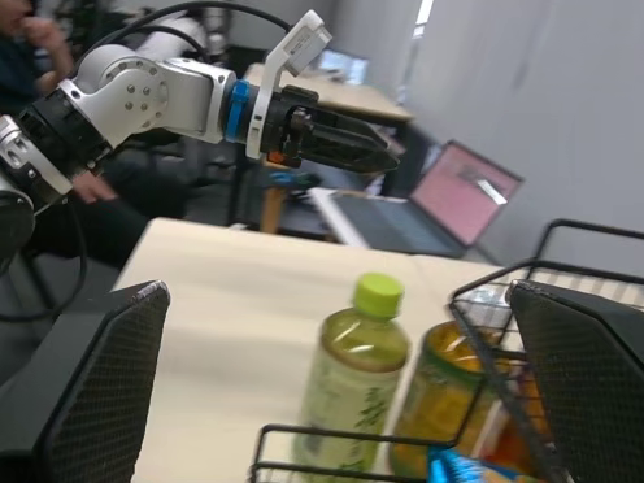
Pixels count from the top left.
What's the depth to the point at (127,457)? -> Its depth is about 78 mm.
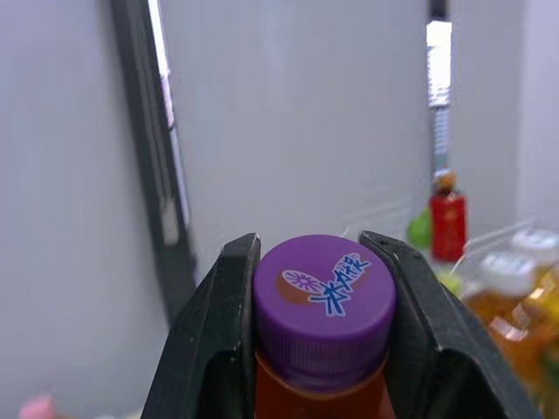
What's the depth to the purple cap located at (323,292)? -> Its depth is about 69 mm.
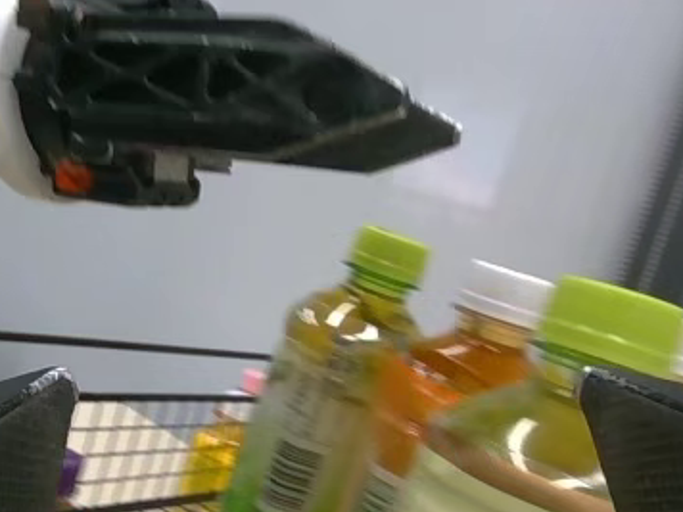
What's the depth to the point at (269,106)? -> Its depth is about 152 mm.
